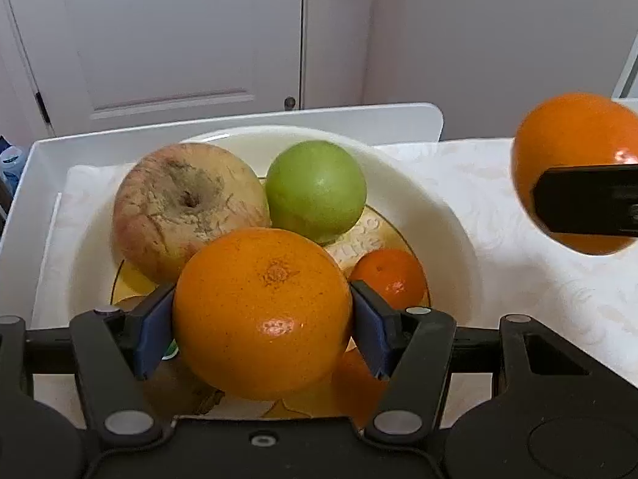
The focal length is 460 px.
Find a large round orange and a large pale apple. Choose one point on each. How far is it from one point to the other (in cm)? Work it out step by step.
Large round orange: at (261, 312), depth: about 11.8 cm
Large pale apple: at (190, 193), depth: about 19.2 cm
Gap across the image: about 4.4 cm
Depth gap = 19.2 - 11.8 = 7.4 cm
Distance = sqrt(gap across the image^2 + depth gap^2) = sqrt(4.4^2 + 7.4^2) = 8.6 cm
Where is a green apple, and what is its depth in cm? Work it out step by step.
Pixel: (316, 181)
Opposite edges: (268, 171), (363, 207)
Span in the image = sqrt((363 - 268)^2 + (207 - 171)^2) = 102 px
Physical span: about 5.2 cm
Distance from the camera = focal length * physical span / span in the image = 460 * 5.2 / 102 = 23.5 cm
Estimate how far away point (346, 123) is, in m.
0.283
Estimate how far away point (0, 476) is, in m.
0.043
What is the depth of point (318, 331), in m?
0.119
